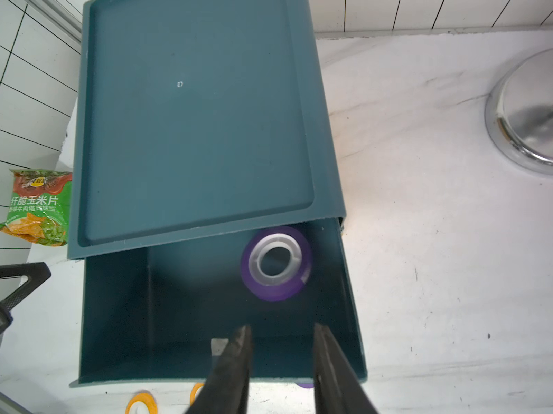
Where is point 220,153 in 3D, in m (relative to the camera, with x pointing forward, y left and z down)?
(0.149, 0.035, -0.032)

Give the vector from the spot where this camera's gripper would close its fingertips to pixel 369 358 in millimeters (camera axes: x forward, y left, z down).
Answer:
(200, -118, 132)

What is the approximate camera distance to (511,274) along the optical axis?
0.889 feet

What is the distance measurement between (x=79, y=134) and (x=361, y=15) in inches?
16.30

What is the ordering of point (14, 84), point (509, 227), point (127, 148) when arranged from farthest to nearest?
point (14, 84), point (509, 227), point (127, 148)

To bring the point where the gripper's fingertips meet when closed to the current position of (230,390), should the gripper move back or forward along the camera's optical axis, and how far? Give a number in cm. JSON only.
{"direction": "back", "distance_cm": 3.1}

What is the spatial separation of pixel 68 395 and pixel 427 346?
0.57m

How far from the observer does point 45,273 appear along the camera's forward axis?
0.21 metres

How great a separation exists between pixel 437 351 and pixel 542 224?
0.19 meters

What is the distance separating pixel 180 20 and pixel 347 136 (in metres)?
0.26

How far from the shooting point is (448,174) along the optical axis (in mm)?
308

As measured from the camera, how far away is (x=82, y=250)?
0.16 meters

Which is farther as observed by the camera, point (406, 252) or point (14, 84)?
point (14, 84)

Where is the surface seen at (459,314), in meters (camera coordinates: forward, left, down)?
(0.278, -0.225, 0.123)

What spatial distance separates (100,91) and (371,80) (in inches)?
13.81

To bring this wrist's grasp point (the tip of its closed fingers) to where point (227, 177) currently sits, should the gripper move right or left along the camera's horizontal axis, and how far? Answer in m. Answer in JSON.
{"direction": "left", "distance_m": 0.033}

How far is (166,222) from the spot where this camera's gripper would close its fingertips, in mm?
100

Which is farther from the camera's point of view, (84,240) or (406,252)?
(406,252)

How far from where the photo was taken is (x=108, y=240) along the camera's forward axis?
162 mm

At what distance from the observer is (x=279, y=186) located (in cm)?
13.3

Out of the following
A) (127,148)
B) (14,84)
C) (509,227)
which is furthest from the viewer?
(14,84)

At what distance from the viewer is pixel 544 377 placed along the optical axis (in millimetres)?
248

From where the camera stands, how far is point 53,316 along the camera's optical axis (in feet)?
1.45

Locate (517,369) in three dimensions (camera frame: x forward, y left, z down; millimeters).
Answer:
(255, -273, 172)

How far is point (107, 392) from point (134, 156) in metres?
0.42

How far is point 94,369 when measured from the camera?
17.4cm
